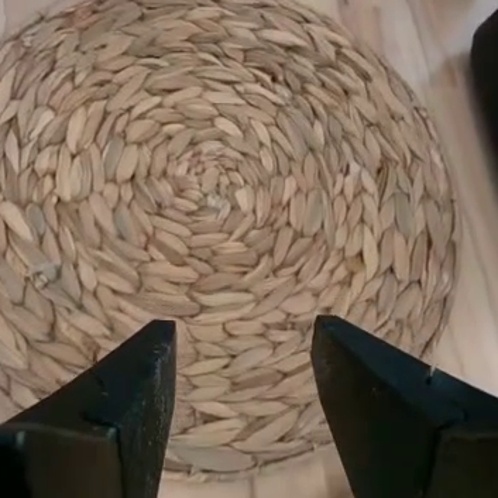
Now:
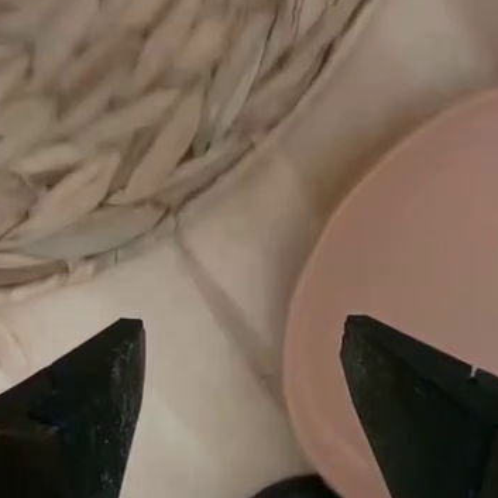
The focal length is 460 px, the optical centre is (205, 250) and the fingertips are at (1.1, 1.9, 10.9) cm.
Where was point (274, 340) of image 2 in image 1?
out of view
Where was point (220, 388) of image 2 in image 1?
out of view
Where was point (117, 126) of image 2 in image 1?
[253, 409]
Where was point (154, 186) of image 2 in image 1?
[258, 447]
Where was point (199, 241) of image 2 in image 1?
[261, 490]
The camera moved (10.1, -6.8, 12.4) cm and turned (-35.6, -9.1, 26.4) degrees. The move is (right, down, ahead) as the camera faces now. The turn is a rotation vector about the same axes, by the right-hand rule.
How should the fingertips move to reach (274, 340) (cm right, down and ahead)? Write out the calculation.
Same point in image 1: out of view, so can't triangulate
Depth by eye ≈ 17.5 cm
Right of the camera = (x − centre x) × depth ÷ focal length = (274 − 205) × 17.5 ÷ 460 = 2.6 cm
Down from the camera = (y − centre y) × depth ÷ focal length = (340 − 250) × 17.5 ÷ 460 = 3.4 cm
From the fingertips = (right, down, depth) − fingertips = (2.6, 3.4, 17.5) − (1.1, 1.9, 10.9) = (1.5, 1.5, 6.6) cm
Is that point where the fingertips would close? no
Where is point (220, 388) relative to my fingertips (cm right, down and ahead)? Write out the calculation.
Same point in image 1: out of view, so can't triangulate
Depth by eye ≈ 18.0 cm
Right of the camera = (x − centre x) × depth ÷ focal length = (220 − 205) × 18.0 ÷ 460 = 0.6 cm
Down from the camera = (y − centre y) × depth ÷ focal length = (388 − 250) × 18.0 ÷ 460 = 5.4 cm
From the fingertips = (right, down, depth) − fingertips = (0.6, 5.4, 18.0) − (1.1, 1.9, 10.9) = (-0.5, 3.5, 7.1) cm
Is that point where the fingertips would close? no
